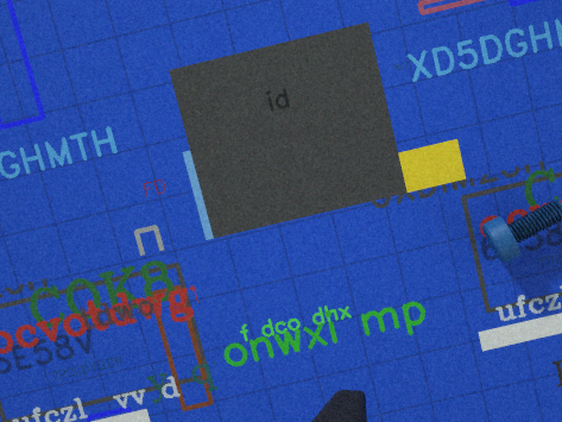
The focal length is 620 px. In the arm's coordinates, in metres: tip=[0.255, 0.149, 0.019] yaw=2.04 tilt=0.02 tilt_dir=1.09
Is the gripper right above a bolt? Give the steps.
Bolt: pixel (521, 230)
Where the gripper would land: (419, 279)
Error right in the image ≈ 0.033 m
Error up in the image ≈ 0.020 m
Image right, in the arm's axes = (cos(yaw), sin(yaw)) = (cos(2.04), sin(2.04)) = (-0.452, 0.892)
Image up, in the arm's axes = (-sin(yaw), cos(yaw)) = (-0.892, -0.452)
Move = error right × image right + error up × image up = 0.033 × (-0.452, 0.892) + 0.020 × (-0.892, -0.452) = (-0.033, 0.020) m
Goal = tip + move = (0.255, 0.149) + (-0.033, 0.020) = (0.222, 0.169) m
Distance to move = √((-0.033)² + 0.020²) = 0.039 m
Lined up (within 0.02 m)? 0.039 ≥ 0.02, so no
